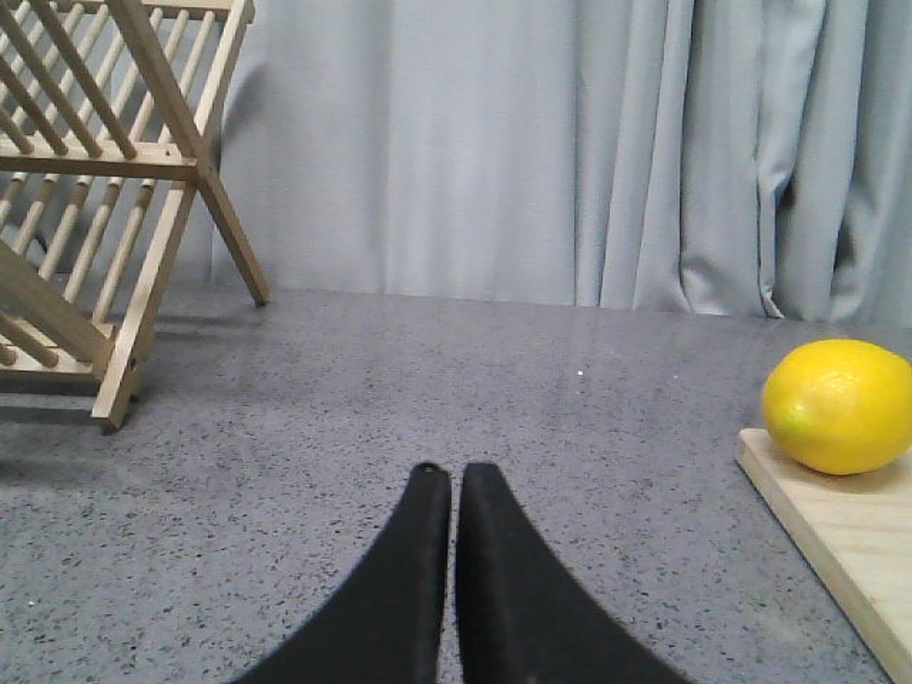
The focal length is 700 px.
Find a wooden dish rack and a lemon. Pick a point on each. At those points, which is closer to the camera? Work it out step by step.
Wooden dish rack: at (116, 84), depth ≈ 57.3 cm
Lemon: at (837, 398), depth ≈ 32.5 cm
Comparison: 32.5 < 57.3
Closer: lemon
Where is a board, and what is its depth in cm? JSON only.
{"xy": [850, 523], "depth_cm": 30.8}
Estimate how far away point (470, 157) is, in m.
0.698
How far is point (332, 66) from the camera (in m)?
0.668
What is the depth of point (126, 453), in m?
0.375
